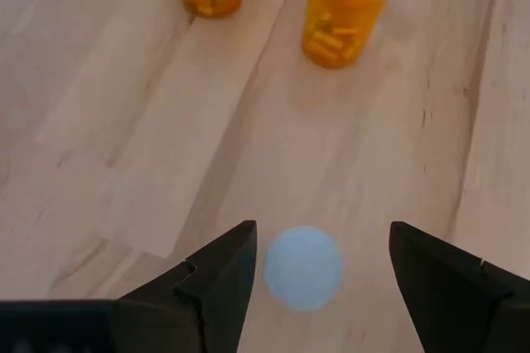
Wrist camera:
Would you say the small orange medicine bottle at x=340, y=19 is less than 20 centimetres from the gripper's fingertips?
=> Yes
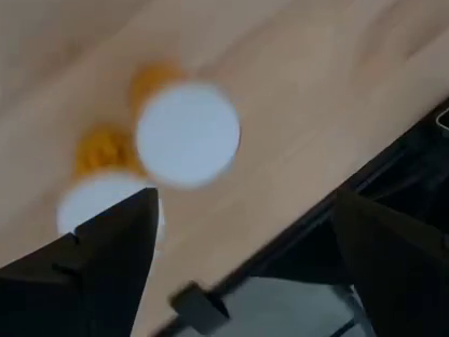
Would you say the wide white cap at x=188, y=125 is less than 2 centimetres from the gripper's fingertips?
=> No
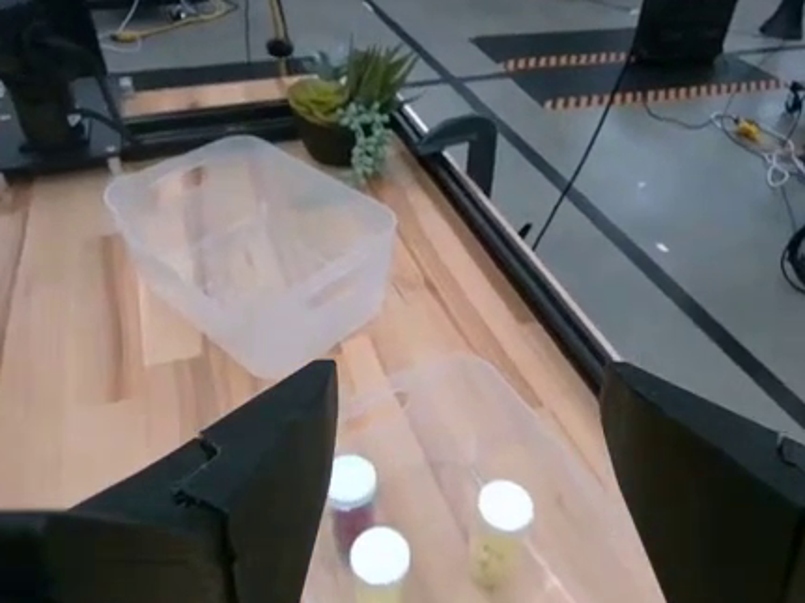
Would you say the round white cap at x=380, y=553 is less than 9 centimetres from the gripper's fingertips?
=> No
